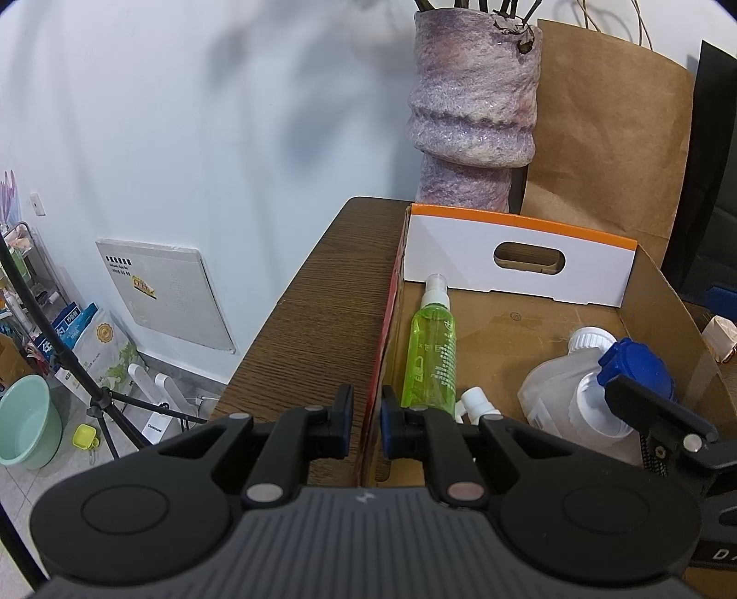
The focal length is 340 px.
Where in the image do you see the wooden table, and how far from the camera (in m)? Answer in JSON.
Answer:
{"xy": [323, 300], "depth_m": 0.296}

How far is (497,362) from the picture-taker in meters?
0.241

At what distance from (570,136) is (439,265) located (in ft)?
0.715

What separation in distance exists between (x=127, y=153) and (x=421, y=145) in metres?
0.609

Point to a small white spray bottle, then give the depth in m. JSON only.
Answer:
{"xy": [477, 401], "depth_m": 0.196}

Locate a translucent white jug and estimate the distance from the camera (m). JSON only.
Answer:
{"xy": [567, 396], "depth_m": 0.169}

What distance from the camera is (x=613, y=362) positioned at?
0.142m

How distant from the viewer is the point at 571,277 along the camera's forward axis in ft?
0.894

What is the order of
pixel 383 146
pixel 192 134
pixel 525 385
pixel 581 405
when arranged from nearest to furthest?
pixel 581 405
pixel 525 385
pixel 383 146
pixel 192 134

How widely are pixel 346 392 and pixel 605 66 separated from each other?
0.399 metres

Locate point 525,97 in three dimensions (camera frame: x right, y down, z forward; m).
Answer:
(0.143, -0.191, 0.243)

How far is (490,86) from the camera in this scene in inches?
9.17

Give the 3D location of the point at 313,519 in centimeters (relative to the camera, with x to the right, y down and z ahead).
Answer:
(-0.9, 3.7, 5.1)

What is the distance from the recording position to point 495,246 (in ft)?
0.897

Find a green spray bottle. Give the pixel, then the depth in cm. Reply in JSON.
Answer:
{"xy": [431, 355], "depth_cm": 20.9}

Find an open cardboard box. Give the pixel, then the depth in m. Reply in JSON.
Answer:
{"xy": [521, 258], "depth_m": 0.285}

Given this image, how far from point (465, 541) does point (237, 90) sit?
0.553m

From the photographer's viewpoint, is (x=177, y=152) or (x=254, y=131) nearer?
(x=254, y=131)

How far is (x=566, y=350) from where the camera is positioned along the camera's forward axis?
0.803ft

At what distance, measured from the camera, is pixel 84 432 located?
0.928 meters

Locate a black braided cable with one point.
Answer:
(651,459)

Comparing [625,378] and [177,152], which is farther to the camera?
[177,152]

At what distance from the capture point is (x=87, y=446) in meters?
0.894
